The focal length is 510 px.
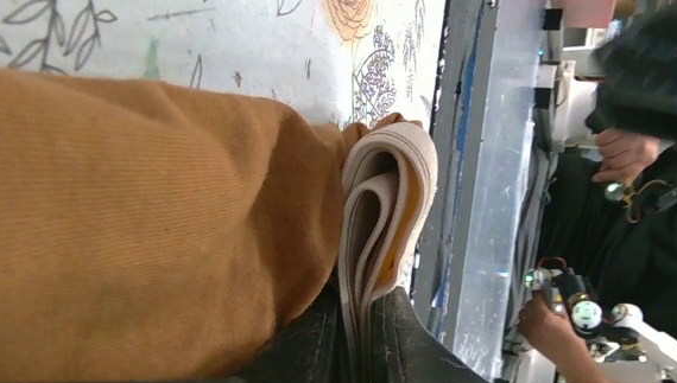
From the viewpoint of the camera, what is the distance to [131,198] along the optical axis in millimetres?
72

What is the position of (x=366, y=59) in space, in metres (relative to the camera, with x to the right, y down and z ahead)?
(0.010, -0.044, 0.175)

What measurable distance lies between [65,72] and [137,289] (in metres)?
0.03

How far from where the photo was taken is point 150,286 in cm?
7.8

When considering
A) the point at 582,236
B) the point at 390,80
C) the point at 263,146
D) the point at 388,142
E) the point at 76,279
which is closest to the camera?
the point at 76,279

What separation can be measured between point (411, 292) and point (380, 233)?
14.9 cm

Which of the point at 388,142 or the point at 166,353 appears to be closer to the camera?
the point at 166,353

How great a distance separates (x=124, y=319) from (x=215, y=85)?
0.05 meters

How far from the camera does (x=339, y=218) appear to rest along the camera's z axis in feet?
0.41

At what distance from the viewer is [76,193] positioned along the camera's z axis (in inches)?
2.57

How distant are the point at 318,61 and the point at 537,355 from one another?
0.98 metres

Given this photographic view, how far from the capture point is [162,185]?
76 mm

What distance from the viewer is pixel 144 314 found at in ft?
0.26

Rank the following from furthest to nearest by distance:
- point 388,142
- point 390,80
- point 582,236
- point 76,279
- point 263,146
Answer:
point 582,236 > point 390,80 > point 388,142 > point 263,146 > point 76,279

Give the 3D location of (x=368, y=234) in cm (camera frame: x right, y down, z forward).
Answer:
(0.7, 1.0, 12.3)

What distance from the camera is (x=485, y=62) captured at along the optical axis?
0.34 meters

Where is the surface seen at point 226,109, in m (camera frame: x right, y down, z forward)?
(-0.019, -0.014, 0.092)

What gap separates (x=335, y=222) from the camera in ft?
0.40

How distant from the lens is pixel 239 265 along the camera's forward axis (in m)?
0.10

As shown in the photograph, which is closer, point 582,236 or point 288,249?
point 288,249

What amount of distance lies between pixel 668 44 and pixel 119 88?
4.31 inches

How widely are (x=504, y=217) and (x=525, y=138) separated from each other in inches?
6.57

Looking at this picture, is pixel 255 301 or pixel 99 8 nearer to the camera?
pixel 99 8
